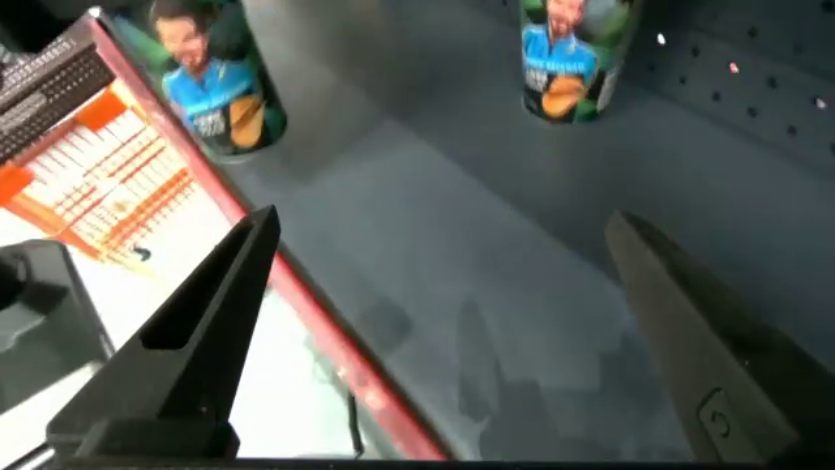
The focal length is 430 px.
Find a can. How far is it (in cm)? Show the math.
Location: (578, 31)
Opposite edges: (523, 61), (622, 61)
Apparent size = 622 - 523 = 99 px
True size: about 6.8 cm
Distance = focal length * true size / apparent size = 430 * 6.8 / 99 = 29.5 cm
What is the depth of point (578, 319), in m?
0.269
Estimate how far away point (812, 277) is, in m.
0.255
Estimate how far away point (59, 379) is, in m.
0.404
